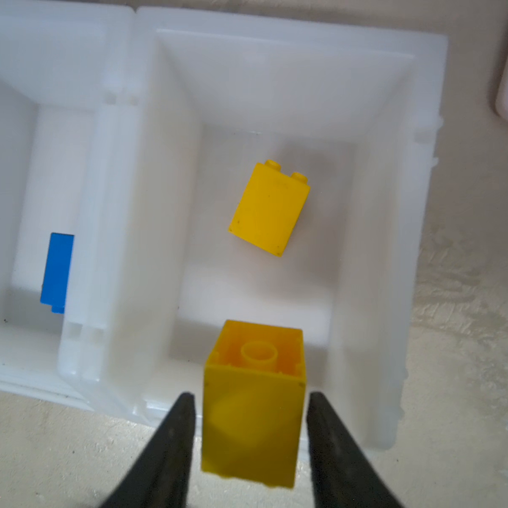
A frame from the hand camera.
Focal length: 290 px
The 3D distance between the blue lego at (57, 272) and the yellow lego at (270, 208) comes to 12.8 cm.
